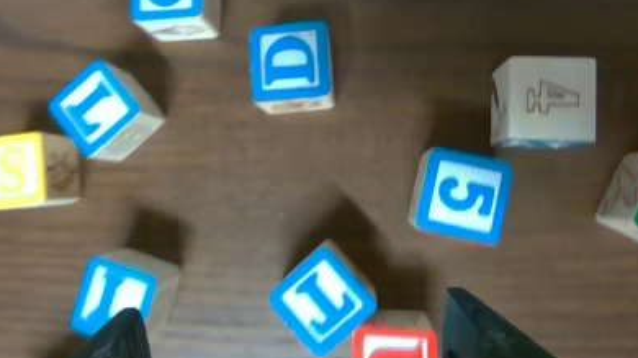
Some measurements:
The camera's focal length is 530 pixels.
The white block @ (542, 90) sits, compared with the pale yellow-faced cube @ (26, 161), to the right in the photo.
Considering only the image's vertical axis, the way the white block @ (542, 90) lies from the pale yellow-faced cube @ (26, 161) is up.
